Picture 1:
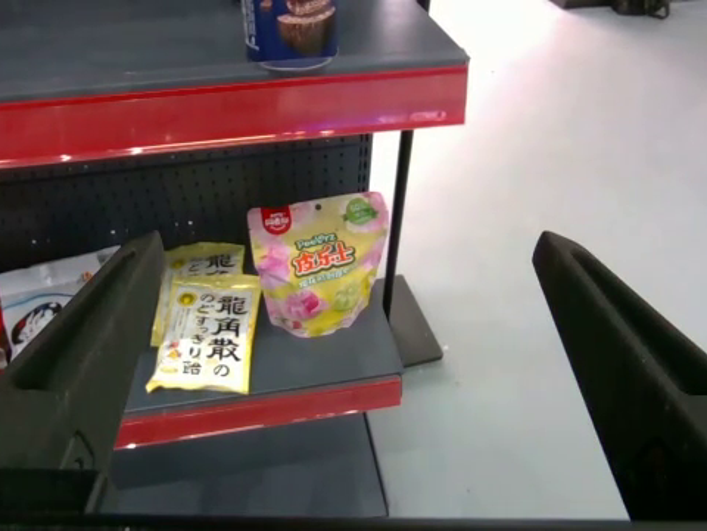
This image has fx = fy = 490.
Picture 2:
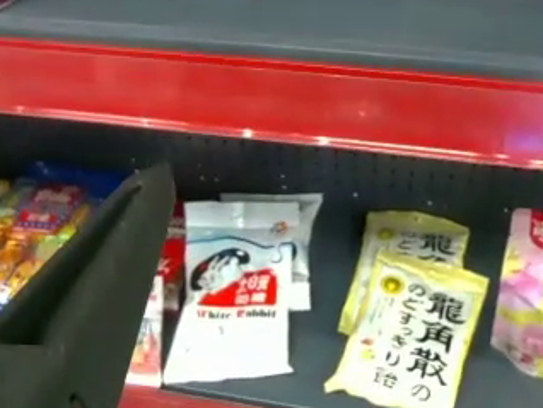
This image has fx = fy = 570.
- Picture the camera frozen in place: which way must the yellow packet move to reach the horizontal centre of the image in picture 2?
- Left
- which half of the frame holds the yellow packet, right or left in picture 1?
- Left
